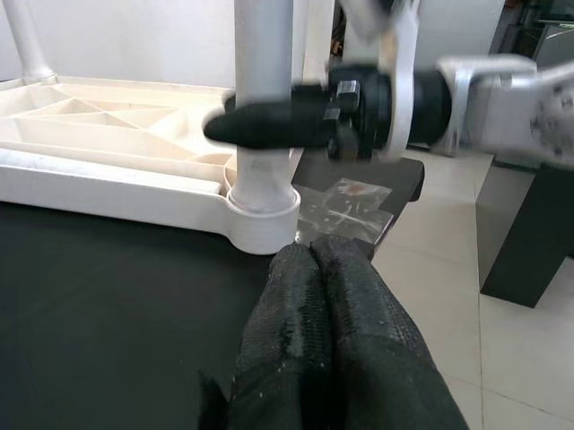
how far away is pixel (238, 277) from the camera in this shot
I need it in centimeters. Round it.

26

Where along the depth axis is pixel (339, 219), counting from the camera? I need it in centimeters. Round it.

35

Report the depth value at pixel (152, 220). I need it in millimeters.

291

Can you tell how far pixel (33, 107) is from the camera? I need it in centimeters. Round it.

48

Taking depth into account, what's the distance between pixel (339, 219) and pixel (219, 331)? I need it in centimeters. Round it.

17

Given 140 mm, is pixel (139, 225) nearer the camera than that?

No

